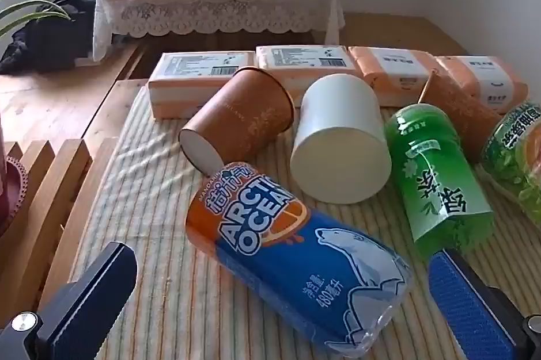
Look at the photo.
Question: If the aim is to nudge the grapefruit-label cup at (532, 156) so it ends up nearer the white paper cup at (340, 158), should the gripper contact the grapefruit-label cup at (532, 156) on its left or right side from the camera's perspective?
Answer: right

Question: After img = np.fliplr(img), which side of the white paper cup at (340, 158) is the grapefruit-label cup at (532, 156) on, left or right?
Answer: left

